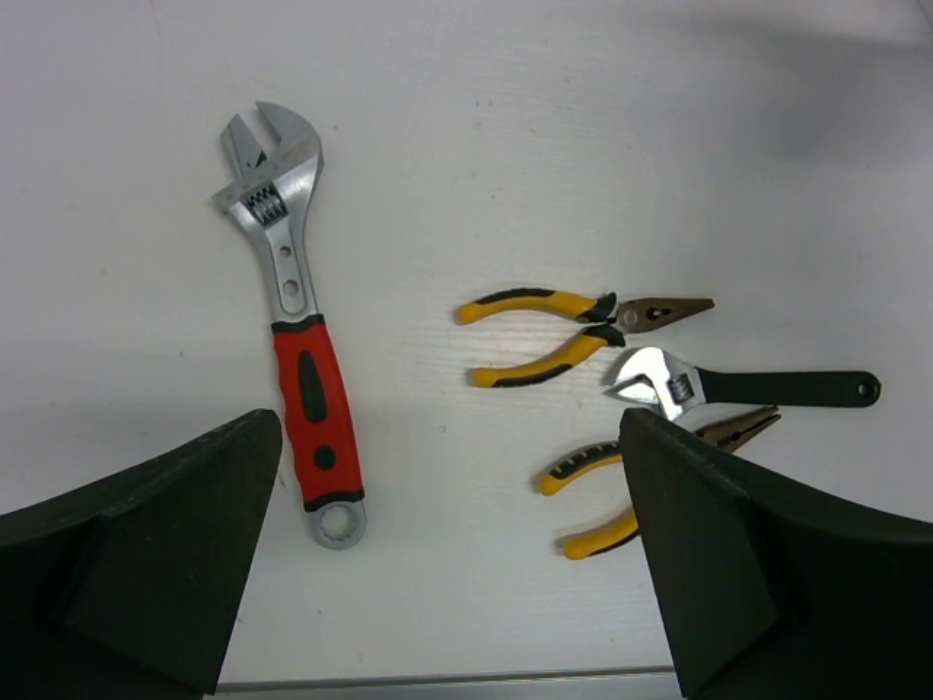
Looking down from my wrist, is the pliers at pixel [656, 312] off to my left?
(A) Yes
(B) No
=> B
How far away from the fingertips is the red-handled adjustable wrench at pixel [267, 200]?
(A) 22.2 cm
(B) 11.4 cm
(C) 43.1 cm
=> A
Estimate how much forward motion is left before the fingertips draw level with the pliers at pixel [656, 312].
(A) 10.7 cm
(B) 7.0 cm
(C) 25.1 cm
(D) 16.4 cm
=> D
